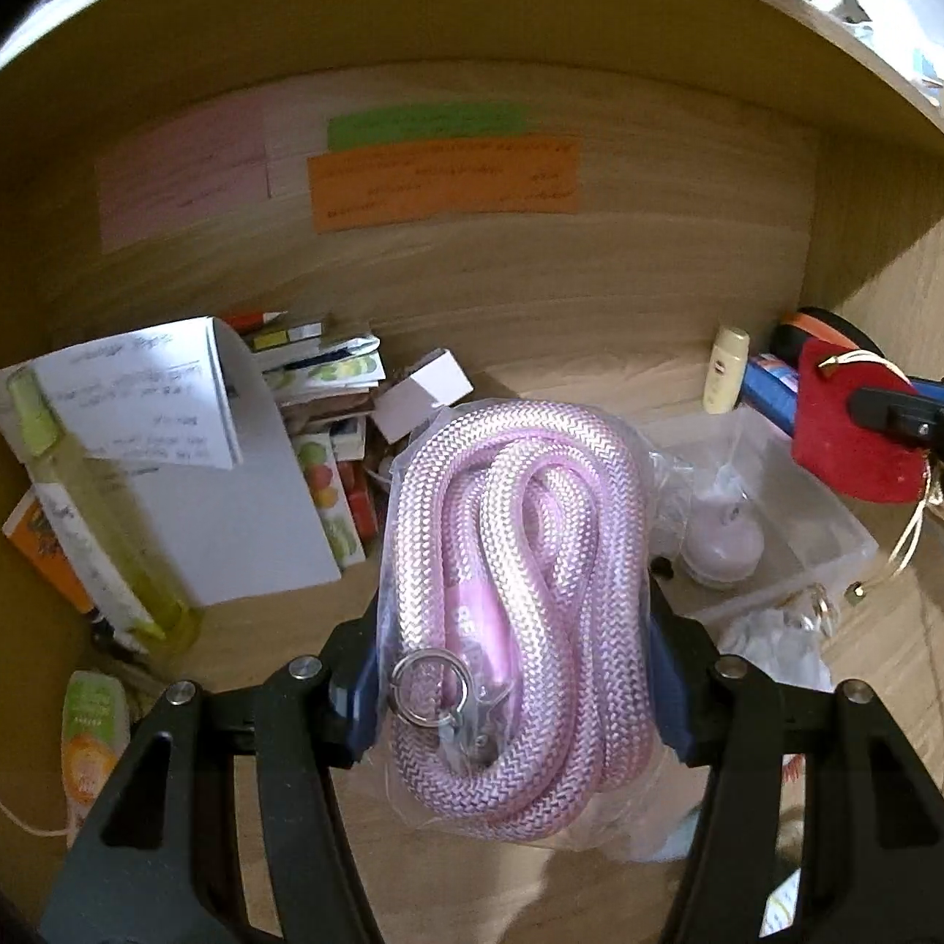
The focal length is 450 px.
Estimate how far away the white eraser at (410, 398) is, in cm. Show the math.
Actual size ≈ 7.0 cm
Edges: (375, 422), (459, 367)
Size in pixels = sqrt((459 - 375)^2 + (422 - 367)^2) = 100 px
Depth = focal length * actual size / size in pixels = 450 * 7.0 / 100 = 31.5 cm
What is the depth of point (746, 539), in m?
0.270
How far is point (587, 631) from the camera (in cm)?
9.7
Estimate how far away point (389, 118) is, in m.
0.237
